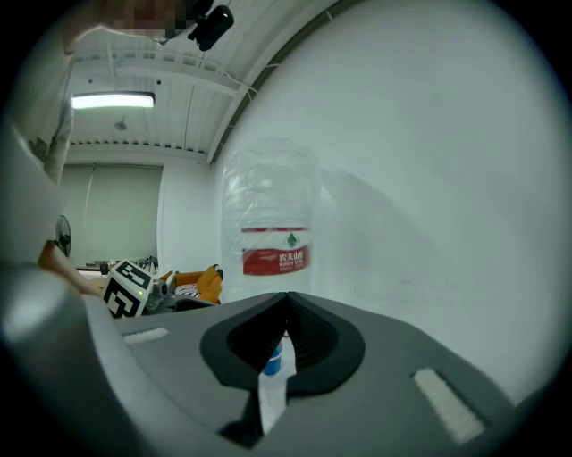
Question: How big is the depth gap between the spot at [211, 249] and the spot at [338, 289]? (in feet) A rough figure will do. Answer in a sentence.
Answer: Measured from the camera, the spot at [211, 249] sits behind the spot at [338, 289] by 7 ft.

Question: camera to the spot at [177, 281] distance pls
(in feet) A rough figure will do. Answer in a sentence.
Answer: The z-distance from the camera to the spot at [177, 281] is 5 ft.

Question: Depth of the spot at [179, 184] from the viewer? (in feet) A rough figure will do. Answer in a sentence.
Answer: The camera sees the spot at [179, 184] at a depth of 7 ft.

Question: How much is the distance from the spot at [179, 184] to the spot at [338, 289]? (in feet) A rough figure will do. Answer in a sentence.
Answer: distance from the spot at [179, 184] to the spot at [338, 289] is roughly 10 ft

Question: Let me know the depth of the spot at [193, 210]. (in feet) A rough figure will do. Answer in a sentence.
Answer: The picture puts the spot at [193, 210] at a depth of 8 ft.

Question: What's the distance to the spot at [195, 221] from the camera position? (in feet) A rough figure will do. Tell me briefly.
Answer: The spot at [195, 221] is at a depth of 8 ft.

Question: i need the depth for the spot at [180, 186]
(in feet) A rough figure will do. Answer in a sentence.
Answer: The distance between the lens and the spot at [180, 186] is 7 ft.

